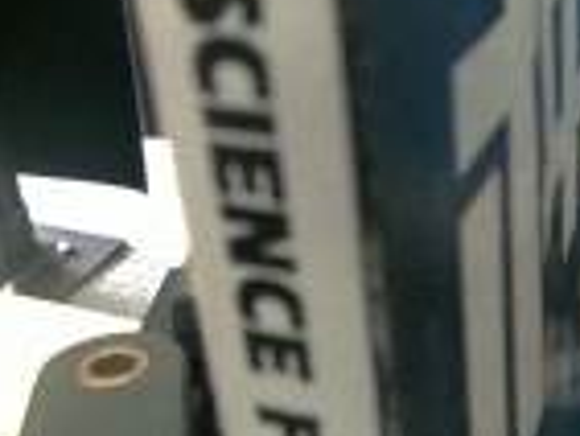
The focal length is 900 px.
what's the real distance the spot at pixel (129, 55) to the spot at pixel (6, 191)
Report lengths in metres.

0.35 m.

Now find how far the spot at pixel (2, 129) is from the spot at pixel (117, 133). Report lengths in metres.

0.20 m.

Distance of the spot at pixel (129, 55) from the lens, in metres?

1.40 m.

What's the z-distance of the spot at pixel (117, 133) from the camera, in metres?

1.48 m.

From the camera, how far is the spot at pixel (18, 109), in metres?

1.50 m.

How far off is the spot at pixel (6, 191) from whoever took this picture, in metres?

1.57 m.

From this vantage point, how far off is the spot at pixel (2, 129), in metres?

1.53 m.

